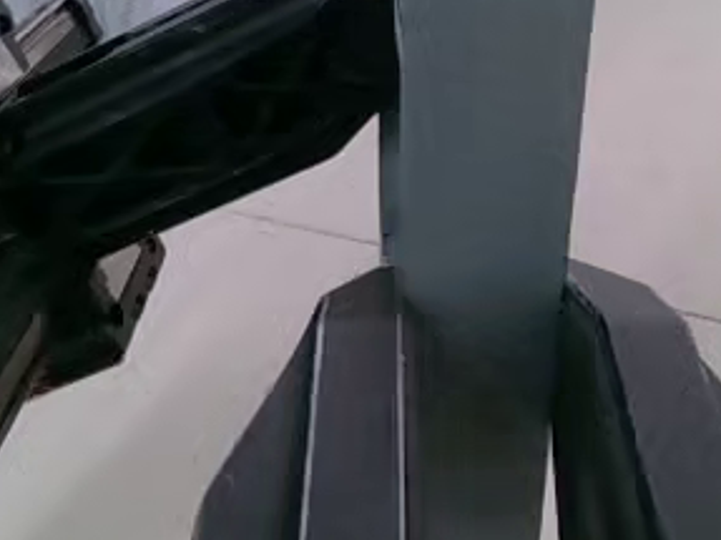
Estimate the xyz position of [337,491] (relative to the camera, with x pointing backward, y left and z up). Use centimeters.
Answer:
(-6.6, 0.1, -1.5)

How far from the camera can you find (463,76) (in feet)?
0.27

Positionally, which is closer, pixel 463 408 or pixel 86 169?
pixel 463 408

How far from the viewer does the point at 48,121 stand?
136 millimetres

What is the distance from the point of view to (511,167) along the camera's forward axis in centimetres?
8.4

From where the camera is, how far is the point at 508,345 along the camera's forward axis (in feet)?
0.30

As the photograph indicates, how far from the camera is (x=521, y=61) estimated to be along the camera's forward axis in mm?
82

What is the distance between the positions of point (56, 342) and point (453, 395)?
81 millimetres

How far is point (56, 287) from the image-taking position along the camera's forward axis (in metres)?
0.15

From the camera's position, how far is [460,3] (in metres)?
0.08

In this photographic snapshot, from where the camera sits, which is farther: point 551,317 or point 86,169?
point 86,169

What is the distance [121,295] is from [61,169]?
3.0 centimetres

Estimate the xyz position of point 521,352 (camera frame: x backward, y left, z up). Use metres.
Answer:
(-0.090, -0.015, -0.008)

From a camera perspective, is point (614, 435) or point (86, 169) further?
point (86, 169)

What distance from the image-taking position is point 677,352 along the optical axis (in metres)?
0.08

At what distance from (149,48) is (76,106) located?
0.01 meters

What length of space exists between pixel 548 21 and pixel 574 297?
0.079ft

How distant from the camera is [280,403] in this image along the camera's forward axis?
7.7 cm

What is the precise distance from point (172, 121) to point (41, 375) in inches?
1.84

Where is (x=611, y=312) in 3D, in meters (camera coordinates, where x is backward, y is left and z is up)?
(-0.083, -0.021, -0.004)
